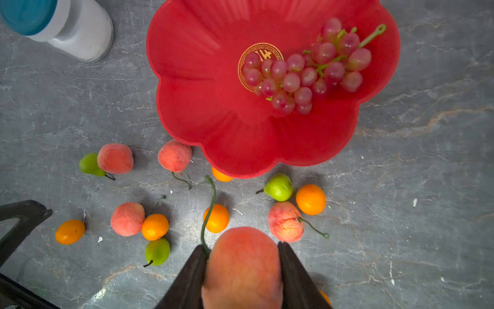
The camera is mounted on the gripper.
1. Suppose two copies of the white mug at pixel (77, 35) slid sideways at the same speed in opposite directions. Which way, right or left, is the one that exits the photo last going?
right
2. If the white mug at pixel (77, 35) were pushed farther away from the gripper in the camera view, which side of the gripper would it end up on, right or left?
left
